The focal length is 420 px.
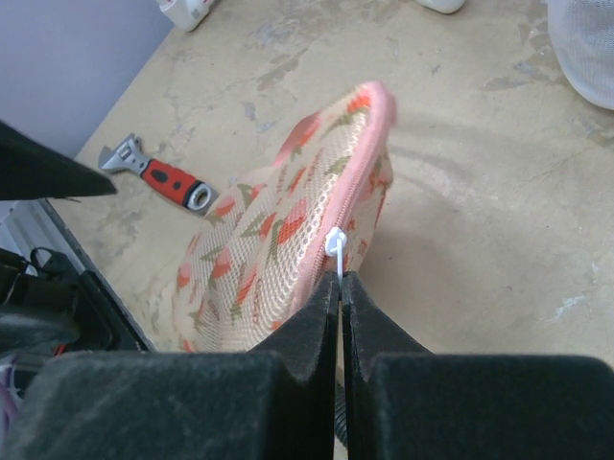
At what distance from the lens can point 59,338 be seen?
183 mm

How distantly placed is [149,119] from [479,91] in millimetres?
447

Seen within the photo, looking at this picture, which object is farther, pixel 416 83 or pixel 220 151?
pixel 220 151

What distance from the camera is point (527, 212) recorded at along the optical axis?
281mm

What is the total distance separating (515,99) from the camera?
0.319 m

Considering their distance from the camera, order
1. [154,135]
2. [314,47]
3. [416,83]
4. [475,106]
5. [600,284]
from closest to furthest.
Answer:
[600,284] → [475,106] → [416,83] → [314,47] → [154,135]

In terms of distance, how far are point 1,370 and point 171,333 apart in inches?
10.24

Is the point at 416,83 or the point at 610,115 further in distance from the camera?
the point at 416,83

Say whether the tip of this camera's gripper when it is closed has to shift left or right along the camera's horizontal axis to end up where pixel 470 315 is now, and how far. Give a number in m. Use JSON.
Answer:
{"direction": "right", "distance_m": 0.100}

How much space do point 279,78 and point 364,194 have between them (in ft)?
1.210

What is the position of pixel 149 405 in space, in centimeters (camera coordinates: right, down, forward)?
(-1.2, 1.4, 3.3)

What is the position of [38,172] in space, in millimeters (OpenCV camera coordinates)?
(-134, -29, 221)

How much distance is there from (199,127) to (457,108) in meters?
0.319

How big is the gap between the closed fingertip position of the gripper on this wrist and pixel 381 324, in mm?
56

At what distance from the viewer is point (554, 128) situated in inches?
11.56

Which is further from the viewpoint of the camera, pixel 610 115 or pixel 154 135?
pixel 154 135

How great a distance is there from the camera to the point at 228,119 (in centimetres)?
50.3

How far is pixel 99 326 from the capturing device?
459 millimetres

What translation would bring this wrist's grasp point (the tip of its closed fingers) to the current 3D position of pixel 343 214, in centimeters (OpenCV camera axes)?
(0.1, -2.3, 0.1)

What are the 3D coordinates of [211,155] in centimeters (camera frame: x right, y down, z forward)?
(-10.9, -8.6, 49.4)

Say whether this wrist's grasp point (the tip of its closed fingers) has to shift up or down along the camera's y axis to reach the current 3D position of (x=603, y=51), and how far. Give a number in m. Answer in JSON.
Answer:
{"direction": "up", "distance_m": 0.122}

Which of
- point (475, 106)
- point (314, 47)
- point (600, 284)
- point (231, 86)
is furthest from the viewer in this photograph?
point (231, 86)

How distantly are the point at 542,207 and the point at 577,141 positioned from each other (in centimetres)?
5.6

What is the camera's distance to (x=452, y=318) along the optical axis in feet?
0.922

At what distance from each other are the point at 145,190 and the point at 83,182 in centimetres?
31.9

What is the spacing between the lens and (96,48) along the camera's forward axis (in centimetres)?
65.8

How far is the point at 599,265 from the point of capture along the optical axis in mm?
245
